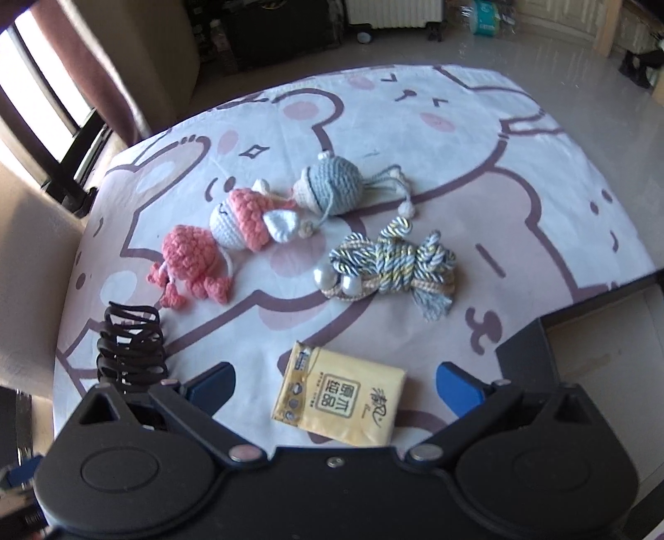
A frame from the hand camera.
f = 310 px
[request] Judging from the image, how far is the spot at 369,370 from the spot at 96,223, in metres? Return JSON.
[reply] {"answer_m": 0.421}
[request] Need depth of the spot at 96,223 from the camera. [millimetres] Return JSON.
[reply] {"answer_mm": 334}
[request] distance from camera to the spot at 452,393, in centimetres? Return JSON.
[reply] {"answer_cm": 10.6}
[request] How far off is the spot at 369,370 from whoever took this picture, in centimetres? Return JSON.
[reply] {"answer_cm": 17.7}
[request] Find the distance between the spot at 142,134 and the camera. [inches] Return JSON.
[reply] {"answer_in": 16.6}
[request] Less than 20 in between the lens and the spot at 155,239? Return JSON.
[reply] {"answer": true}
